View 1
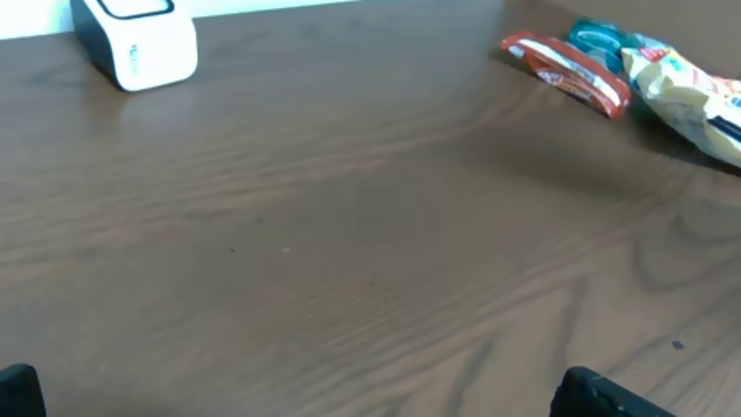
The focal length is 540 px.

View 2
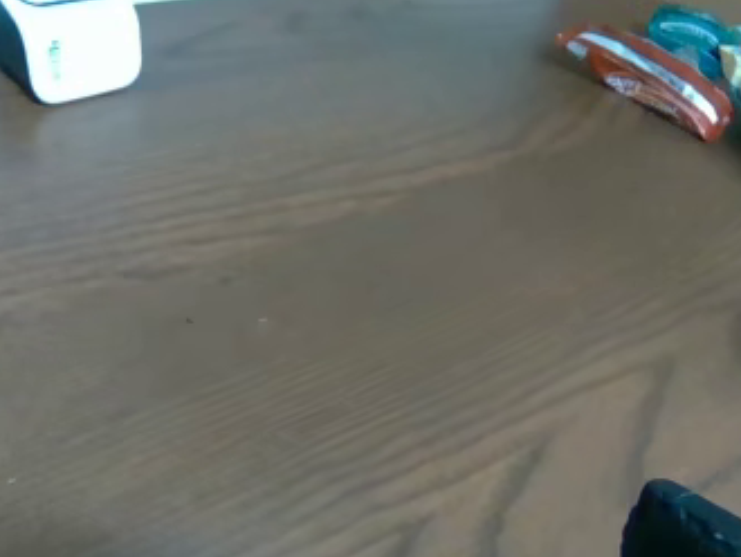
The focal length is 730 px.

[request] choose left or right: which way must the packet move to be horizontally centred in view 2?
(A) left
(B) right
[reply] (A) left
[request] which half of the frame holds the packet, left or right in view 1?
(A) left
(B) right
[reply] (B) right
